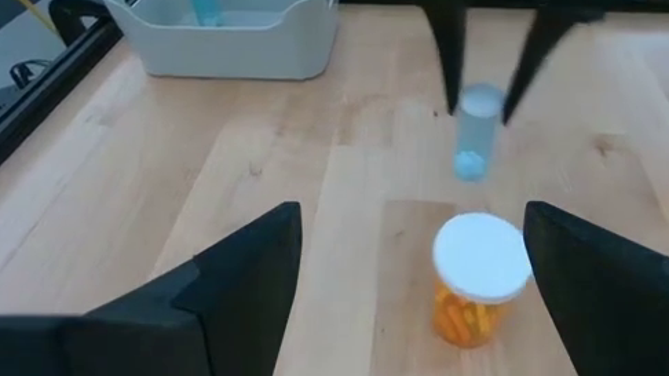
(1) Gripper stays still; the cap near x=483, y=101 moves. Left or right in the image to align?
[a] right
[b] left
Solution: [b]
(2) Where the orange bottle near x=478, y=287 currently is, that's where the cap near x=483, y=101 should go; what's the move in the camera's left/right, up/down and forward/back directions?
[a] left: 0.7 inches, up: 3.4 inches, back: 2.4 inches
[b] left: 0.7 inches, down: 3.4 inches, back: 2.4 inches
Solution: [b]
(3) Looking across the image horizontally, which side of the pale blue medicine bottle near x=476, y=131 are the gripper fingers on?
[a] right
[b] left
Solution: [b]
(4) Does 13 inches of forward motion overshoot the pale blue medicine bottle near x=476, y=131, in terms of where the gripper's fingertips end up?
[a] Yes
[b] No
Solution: [a]
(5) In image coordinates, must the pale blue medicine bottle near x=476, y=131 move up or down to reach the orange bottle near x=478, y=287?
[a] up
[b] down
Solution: [b]
